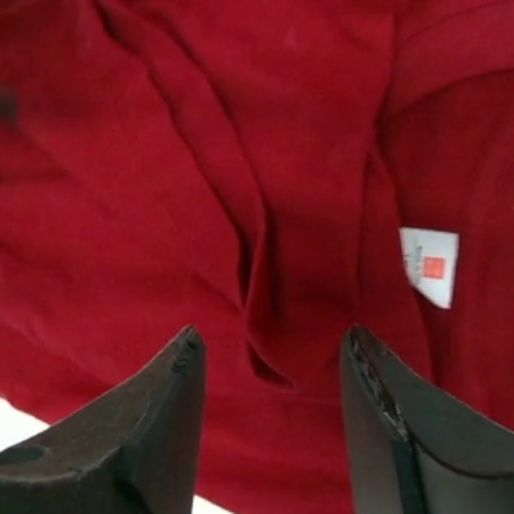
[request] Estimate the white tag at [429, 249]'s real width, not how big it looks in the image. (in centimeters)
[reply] Somewhere near 1.6 centimeters.
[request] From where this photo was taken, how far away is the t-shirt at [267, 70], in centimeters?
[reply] Its depth is about 20.5 centimeters.
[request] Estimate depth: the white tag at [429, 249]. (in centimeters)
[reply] About 20.0 centimeters.
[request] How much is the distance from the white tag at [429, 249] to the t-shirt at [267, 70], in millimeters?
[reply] 81 millimeters
